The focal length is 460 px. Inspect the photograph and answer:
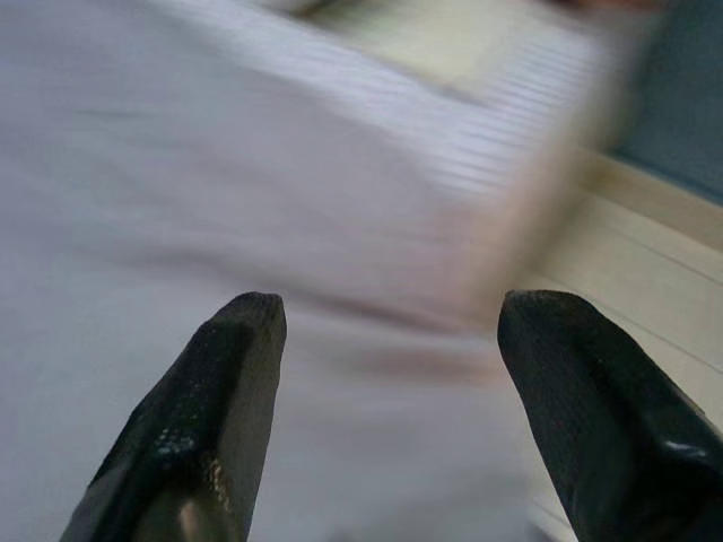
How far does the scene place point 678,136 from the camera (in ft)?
2.791

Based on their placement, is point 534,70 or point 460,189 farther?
point 534,70

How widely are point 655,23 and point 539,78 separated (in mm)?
493

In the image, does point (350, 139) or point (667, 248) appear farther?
point (667, 248)

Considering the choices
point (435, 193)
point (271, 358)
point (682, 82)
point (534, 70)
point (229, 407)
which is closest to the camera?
point (229, 407)

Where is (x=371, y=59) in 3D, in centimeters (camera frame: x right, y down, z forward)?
(0.5, -20.9, 44.9)

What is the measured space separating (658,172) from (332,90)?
2.540ft

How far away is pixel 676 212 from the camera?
2.902ft

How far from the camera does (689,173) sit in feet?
2.877

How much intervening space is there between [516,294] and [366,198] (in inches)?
10.44

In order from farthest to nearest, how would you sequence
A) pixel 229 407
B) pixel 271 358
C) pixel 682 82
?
pixel 682 82 → pixel 271 358 → pixel 229 407

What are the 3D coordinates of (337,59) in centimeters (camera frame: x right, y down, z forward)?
(-2.8, -20.7, 44.6)

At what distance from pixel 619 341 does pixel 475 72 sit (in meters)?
0.443

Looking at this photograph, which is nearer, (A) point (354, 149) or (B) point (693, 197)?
(A) point (354, 149)

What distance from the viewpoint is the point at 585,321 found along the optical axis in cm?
8.0

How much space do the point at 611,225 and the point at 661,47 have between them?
0.320 m

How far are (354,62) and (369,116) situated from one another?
8.0 centimetres

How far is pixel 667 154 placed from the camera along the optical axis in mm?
870

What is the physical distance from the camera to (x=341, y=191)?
351 mm

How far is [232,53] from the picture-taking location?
44.4 cm

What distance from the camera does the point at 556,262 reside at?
0.815 meters

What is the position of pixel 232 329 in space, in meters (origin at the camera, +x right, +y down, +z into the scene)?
(-0.022, 0.009, 0.074)

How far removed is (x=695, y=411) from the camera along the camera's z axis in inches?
2.37
